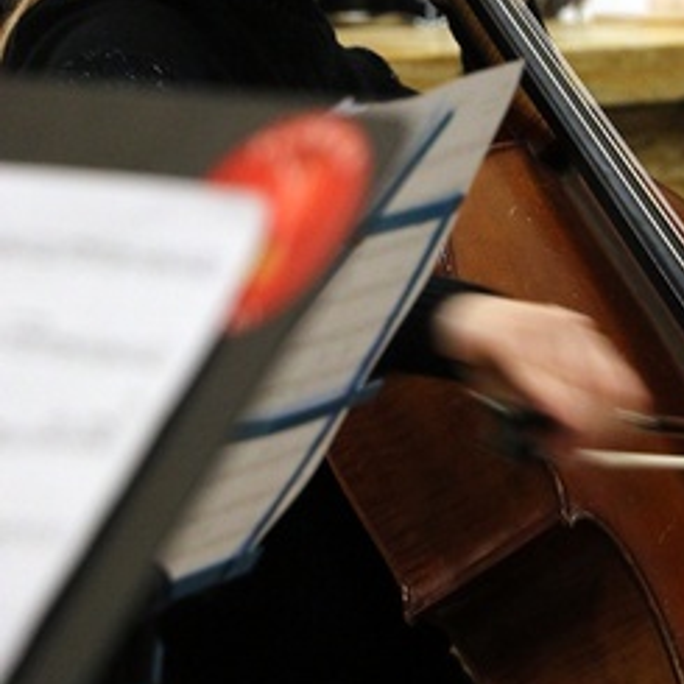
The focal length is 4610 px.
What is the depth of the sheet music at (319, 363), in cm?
212.7
